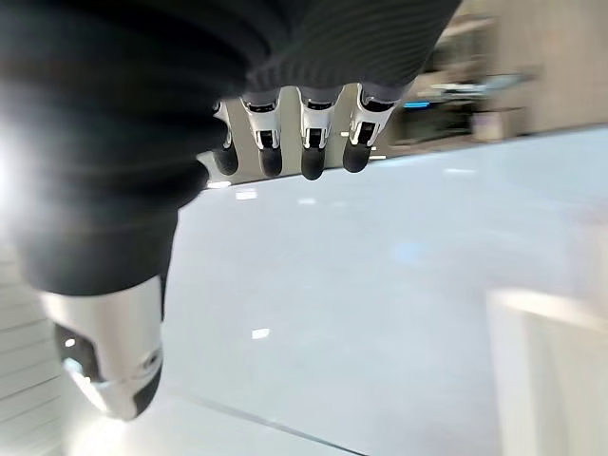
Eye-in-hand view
With the surface at (536, 183) set to zero depth, the surface at (231, 412) sits at 36 cm.
Looking through the camera, the surface at (243, 220) is about 84 cm away.
By my estimate, the surface at (435, 183) is 57 cm from the camera.
Along the camera's viewing axis, the surface at (461, 351) is 57 cm out.
From the viewpoint of this photo, the surface at (155, 275) is 7 cm away.
The estimated depth of the surface at (390, 421) from the camera is 65 cm.
From the surface at (435, 183) to the surface at (155, 275) it is 60 cm.
